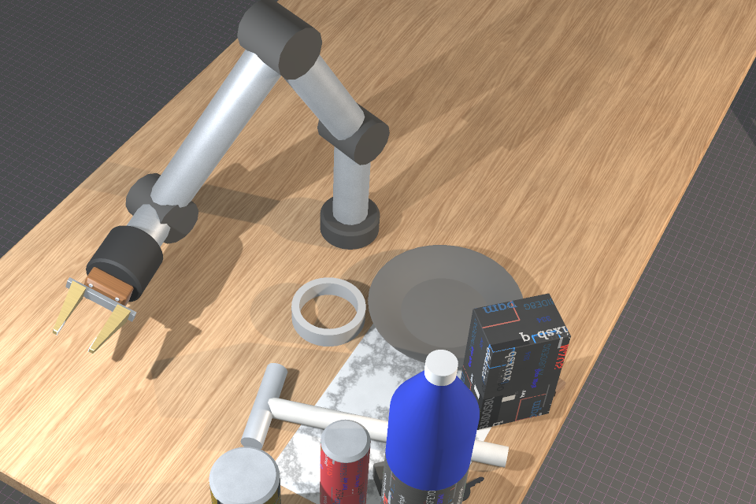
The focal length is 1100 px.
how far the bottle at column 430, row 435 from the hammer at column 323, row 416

0.29 m.

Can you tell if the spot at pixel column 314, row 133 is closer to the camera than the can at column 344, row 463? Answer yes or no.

No.

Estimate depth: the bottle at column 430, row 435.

1.04 m.

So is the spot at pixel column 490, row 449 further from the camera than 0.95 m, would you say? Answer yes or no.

Yes.

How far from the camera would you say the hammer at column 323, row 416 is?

1.31 m.

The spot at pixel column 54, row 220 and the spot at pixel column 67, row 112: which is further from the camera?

The spot at pixel column 67, row 112.

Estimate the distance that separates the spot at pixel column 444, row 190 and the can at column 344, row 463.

0.57 m.

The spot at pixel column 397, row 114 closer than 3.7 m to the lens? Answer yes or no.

Yes.

